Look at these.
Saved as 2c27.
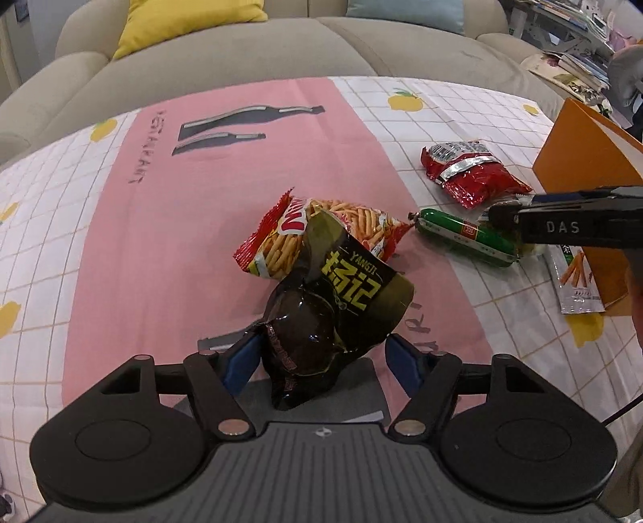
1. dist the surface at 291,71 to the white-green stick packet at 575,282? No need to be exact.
47cm
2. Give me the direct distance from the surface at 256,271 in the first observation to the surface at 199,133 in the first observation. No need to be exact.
21cm
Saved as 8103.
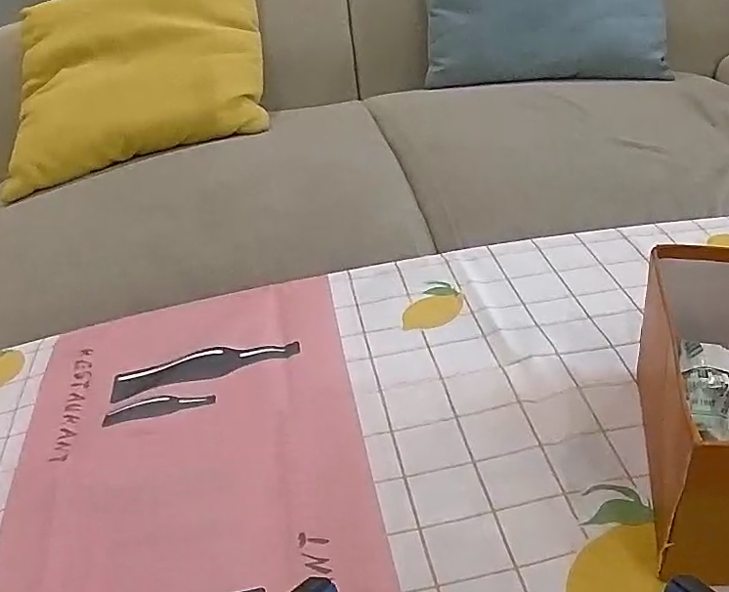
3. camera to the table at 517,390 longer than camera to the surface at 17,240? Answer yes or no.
no
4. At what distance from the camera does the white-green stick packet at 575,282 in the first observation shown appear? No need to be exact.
19cm
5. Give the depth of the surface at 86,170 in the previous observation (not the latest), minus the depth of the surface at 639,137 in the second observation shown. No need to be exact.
-69cm
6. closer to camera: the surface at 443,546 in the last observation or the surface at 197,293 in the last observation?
the surface at 443,546 in the last observation
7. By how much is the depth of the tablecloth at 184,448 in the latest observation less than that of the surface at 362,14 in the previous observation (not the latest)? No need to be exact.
17cm
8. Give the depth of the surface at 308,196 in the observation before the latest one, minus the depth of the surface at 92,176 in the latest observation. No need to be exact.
-82cm
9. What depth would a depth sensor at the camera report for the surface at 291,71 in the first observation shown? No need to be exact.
40cm
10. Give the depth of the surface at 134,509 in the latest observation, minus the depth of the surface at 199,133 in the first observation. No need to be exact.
20cm
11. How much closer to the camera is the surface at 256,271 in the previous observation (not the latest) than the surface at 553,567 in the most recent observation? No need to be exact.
22cm
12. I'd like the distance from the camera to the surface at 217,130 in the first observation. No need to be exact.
29cm
